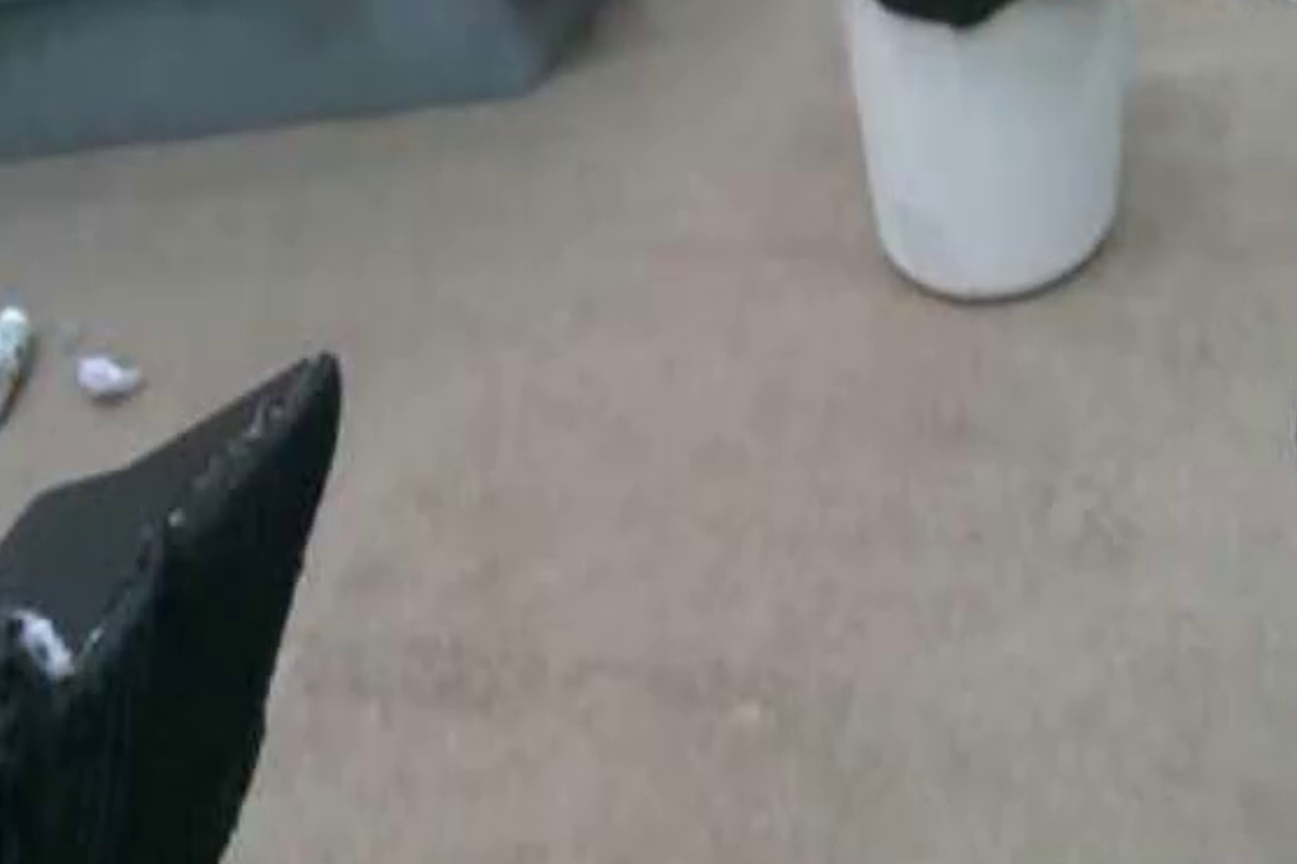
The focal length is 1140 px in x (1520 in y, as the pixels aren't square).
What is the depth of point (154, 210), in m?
1.398
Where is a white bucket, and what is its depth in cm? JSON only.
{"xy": [995, 119], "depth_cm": 82.0}
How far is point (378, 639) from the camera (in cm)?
80.9
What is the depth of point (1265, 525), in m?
0.696
